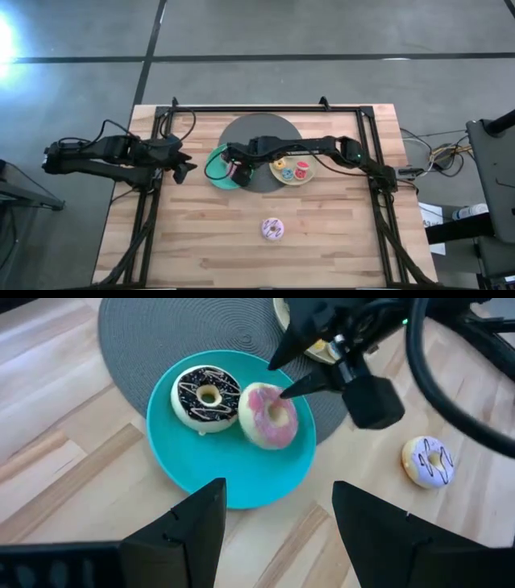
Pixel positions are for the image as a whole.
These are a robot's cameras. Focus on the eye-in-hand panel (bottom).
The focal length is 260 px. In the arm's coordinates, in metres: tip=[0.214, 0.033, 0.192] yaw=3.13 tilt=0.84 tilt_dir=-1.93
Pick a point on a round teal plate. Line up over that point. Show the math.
Round teal plate: pixel (202, 470)
Going straight down, the gripper lands at: (207, 535)
Offset right in the picture ~ -0.013 m
Offset up in the picture ~ 0.065 m
Picture right, in the arm's axes = (cos(yaw), sin(yaw)) = (cos(3.13), sin(3.13)) = (-1.000, 0.012)
Picture up, in the arm's axes = (-sin(yaw), cos(yaw)) = (-0.012, -1.000)
Move = offset right * picture right + offset up * picture up = -0.013 * (-1.000, 0.012) + 0.065 * (-0.012, -1.000) = (0.012, -0.065) m
New position = tip + move = (0.214, 0.033) + (0.012, -0.065) = (0.226, -0.032) m
Length of the move = sqrt(0.012**2 + (-0.065)**2) = 0.066 m
Lined up before the move (within 0.02 m)? 0.066 >= 0.02, so no
